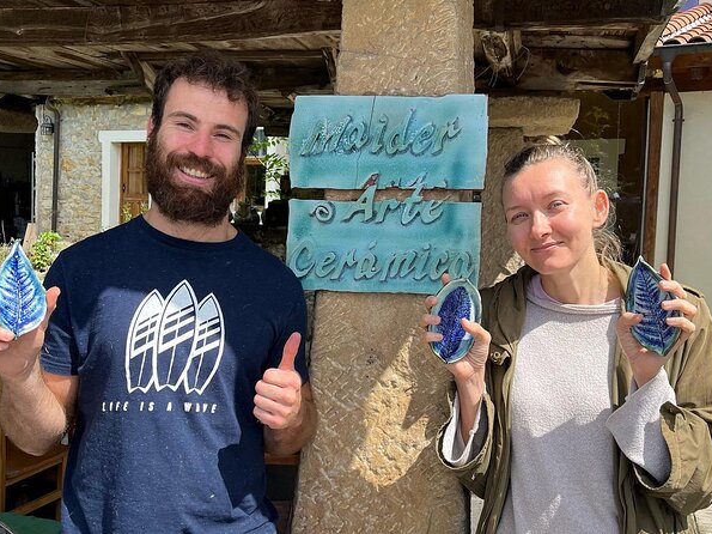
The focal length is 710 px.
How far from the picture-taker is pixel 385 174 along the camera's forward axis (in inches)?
78.4

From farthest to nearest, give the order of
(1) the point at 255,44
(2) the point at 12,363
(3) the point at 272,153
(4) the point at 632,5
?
(3) the point at 272,153 > (1) the point at 255,44 > (4) the point at 632,5 > (2) the point at 12,363

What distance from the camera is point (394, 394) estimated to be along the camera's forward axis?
202cm

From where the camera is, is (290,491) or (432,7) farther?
(290,491)

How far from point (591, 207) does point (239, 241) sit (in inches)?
33.9

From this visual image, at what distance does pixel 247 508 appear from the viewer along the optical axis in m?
1.63

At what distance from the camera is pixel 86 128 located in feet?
42.4

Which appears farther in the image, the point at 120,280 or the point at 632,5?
the point at 632,5

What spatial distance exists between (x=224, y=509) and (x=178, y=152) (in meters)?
0.84

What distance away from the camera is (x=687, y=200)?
8712 millimetres

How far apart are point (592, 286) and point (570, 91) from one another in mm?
3156

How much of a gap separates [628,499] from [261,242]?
5.94 m

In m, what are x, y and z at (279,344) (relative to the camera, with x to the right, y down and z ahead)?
(-0.19, 0.19, 1.72)

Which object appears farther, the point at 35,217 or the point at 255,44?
the point at 35,217

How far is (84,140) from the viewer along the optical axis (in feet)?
42.5

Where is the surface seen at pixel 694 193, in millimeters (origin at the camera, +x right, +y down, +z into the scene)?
(4145, -901, 8681)

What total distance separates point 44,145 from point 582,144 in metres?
9.44

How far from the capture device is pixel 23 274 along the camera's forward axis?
4.68 feet

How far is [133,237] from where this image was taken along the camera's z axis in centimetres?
171

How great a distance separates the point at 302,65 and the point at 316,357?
2.94 metres

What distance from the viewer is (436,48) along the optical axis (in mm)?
2019

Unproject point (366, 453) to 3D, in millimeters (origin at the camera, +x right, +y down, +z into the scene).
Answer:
(31, 530, 2021)

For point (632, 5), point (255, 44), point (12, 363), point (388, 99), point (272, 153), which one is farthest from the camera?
point (272, 153)
